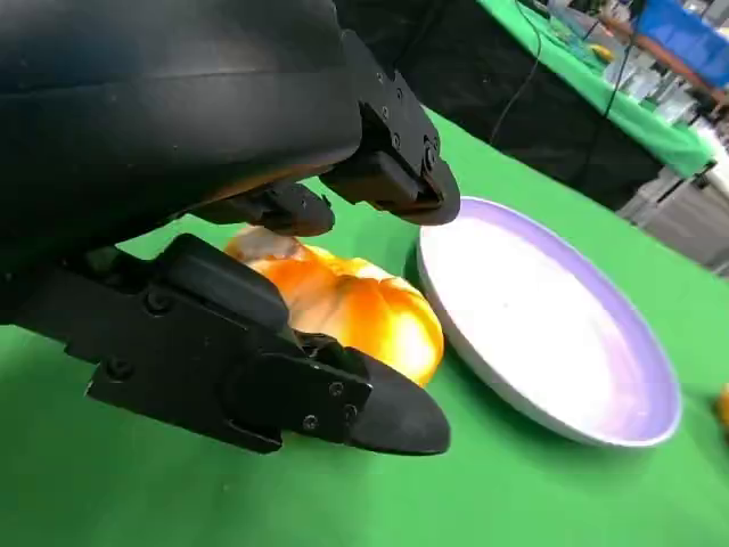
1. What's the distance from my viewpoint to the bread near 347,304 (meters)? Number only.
0.158
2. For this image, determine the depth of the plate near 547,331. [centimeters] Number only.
30.4
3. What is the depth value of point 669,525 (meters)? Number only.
0.230
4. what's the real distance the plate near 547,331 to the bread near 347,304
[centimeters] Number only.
19.5
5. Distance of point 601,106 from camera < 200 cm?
Yes
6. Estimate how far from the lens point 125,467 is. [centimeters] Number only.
13.7
